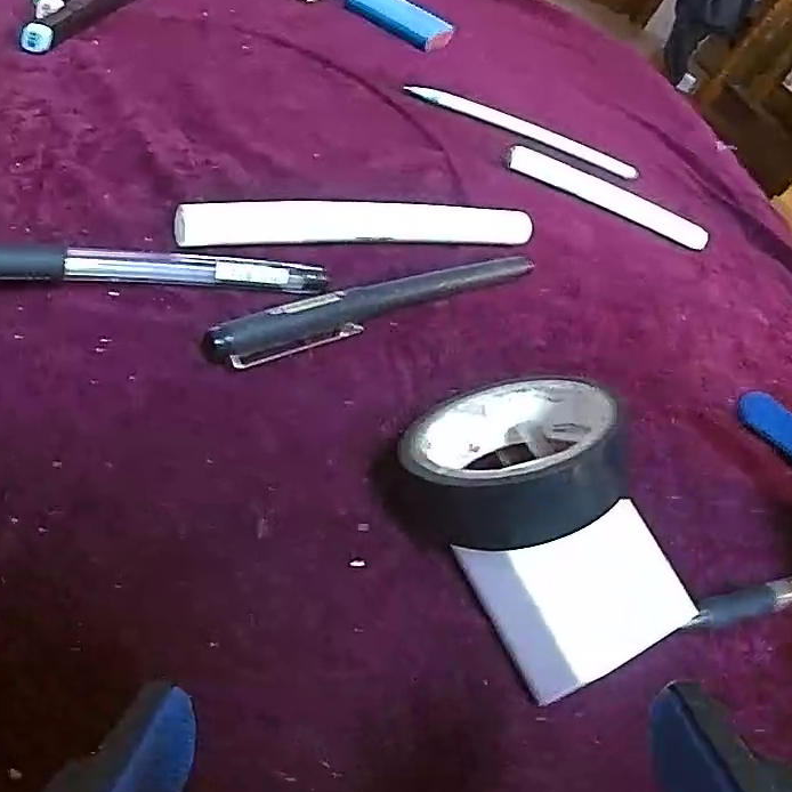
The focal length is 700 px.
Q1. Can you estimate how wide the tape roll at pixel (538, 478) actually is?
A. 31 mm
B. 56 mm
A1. B

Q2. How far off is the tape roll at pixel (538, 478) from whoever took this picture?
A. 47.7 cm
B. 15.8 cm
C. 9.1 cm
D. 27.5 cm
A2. B

